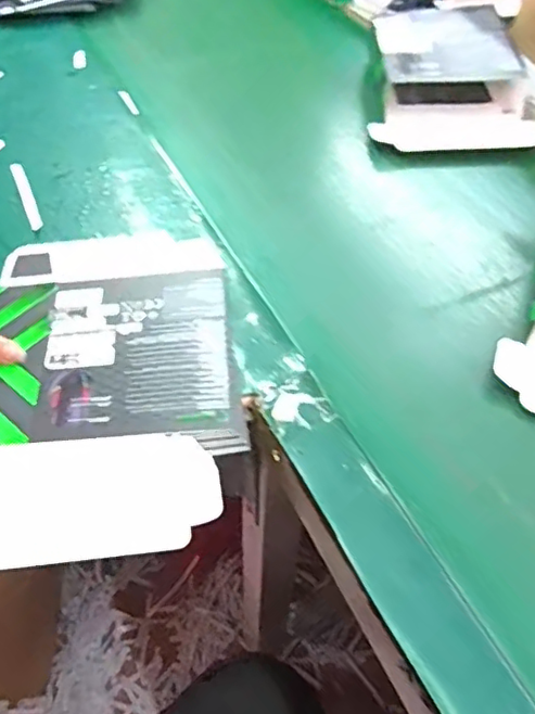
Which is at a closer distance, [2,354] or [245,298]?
[2,354]

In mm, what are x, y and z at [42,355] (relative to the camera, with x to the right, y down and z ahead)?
(-191, -1, 527)

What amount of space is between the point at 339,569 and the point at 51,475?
0.720ft

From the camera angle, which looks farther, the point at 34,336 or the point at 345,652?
the point at 345,652

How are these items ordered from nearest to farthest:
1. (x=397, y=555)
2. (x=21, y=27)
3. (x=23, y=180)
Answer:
(x=397, y=555) → (x=23, y=180) → (x=21, y=27)

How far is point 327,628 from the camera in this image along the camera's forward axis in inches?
44.12

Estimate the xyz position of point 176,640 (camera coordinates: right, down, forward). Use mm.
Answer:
(-166, 517, 1123)

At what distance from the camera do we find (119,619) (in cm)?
114.0

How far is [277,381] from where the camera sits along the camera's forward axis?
52.4 centimetres

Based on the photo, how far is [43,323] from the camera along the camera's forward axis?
1.805 feet

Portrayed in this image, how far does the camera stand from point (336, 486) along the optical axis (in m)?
0.471

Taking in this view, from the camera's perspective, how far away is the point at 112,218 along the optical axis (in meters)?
0.683

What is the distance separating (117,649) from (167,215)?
81.4 cm

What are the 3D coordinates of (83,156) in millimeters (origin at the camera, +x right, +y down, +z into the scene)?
(-223, -240, 761)

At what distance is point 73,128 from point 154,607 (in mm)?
843

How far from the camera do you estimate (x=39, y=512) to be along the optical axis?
1.446ft

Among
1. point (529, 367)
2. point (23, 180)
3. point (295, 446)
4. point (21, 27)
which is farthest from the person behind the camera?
point (21, 27)

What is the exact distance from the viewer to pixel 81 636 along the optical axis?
1.105m

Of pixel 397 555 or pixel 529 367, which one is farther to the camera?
pixel 529 367

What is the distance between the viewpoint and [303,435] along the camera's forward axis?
19.41 inches

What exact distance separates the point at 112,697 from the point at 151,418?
80.6 cm

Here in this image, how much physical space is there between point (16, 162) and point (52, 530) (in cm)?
50.7

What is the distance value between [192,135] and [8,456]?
526 millimetres
